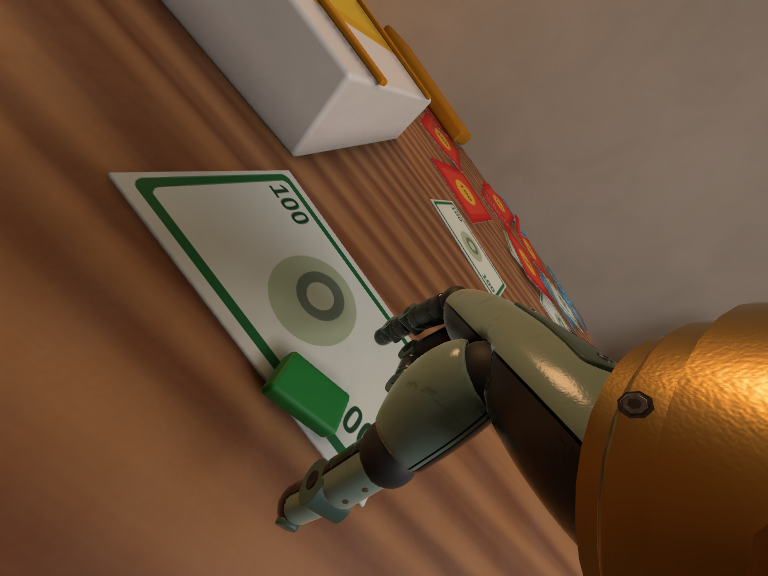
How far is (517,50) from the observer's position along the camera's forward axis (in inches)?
55.57

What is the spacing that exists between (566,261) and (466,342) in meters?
2.10

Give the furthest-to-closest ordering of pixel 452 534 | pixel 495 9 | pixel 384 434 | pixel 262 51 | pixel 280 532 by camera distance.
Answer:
1. pixel 495 9
2. pixel 262 51
3. pixel 452 534
4. pixel 280 532
5. pixel 384 434

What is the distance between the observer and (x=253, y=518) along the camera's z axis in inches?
4.70

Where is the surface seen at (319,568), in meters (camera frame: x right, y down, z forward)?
(-0.029, 0.128, 0.128)

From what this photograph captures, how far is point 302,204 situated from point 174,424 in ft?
0.58

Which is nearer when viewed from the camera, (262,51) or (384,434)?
(384,434)

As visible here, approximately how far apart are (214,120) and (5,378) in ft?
0.66

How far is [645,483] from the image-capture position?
33 mm

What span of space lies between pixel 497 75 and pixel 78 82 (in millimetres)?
1839

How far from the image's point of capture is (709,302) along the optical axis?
1.67 metres

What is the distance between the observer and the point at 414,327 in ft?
0.49

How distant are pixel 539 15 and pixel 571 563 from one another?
1965mm

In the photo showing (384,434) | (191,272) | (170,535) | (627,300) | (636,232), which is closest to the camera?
(384,434)

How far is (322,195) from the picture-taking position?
0.892ft

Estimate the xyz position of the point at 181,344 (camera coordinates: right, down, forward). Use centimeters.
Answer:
(-9.5, 2.6, 13.1)

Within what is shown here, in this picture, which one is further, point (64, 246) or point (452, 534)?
point (452, 534)

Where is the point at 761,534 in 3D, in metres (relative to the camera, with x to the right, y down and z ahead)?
(0.031, 0.020, 0.023)

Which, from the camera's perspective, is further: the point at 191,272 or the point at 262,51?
the point at 262,51

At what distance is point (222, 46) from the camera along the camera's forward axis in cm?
23.5

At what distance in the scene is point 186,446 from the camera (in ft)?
0.38

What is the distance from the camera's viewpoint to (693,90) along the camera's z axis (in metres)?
1.29

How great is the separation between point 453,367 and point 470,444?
22.2 cm
